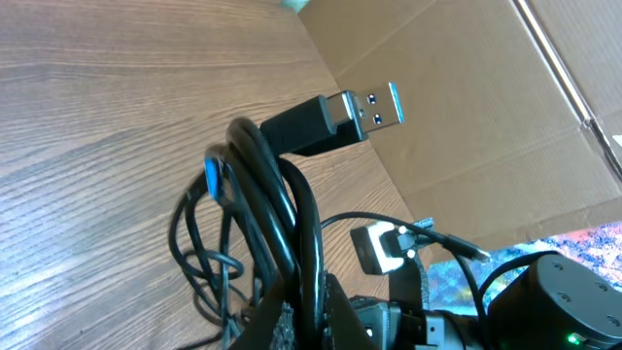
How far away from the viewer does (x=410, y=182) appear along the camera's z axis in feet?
2.863

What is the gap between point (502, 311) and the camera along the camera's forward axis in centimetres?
22.0

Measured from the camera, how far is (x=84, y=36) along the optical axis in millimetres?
421

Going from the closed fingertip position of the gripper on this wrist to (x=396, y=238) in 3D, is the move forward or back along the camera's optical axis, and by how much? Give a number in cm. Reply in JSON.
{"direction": "forward", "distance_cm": 14.3}

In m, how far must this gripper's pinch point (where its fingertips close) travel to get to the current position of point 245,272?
0.382

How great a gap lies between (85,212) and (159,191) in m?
0.087

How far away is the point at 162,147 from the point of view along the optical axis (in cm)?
44.0

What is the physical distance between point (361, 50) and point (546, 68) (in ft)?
1.356

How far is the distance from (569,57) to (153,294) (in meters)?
0.819

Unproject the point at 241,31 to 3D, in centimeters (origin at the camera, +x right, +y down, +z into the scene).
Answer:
(-15.1, -30.9, 67.4)

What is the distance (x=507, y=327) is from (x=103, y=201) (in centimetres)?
40.8

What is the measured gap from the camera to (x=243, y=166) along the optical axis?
87 millimetres

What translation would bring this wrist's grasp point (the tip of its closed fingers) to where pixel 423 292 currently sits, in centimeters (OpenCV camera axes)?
(8.5, 5.4, 14.2)

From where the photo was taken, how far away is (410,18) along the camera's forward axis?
0.741 meters

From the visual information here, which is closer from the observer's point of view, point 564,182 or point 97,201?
point 97,201

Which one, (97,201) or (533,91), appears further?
(533,91)

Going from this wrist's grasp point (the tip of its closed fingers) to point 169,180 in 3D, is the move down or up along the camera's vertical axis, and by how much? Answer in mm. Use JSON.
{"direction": "up", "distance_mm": 27}

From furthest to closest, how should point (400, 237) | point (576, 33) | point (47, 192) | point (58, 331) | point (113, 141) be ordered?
point (576, 33) → point (113, 141) → point (47, 192) → point (58, 331) → point (400, 237)

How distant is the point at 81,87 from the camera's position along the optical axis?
39.3cm

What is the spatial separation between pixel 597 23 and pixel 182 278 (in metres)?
0.822

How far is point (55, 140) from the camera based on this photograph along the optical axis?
13.82 inches

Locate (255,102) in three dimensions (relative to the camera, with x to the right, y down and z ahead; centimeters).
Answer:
(-11.1, -14.2, 61.3)

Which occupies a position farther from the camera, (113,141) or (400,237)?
(113,141)

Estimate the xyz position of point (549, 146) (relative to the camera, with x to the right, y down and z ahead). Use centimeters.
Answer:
(51.2, -6.3, 67.4)

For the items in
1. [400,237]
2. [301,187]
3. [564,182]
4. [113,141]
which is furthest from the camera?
[564,182]

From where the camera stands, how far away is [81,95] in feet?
1.274

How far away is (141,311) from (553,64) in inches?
32.31
